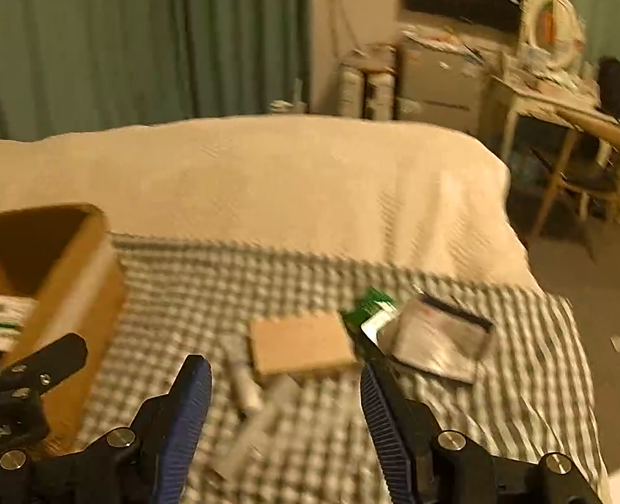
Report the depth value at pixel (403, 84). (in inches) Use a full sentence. In this image, the depth of pixel (403, 84) is roughly 68in.
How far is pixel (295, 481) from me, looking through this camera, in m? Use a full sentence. Seen from the camera, pixel (295, 481) lies at a depth of 0.28m.
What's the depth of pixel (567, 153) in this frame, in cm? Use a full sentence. The range from the camera to pixel (567, 153) is 132cm.
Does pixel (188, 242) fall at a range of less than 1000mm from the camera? yes
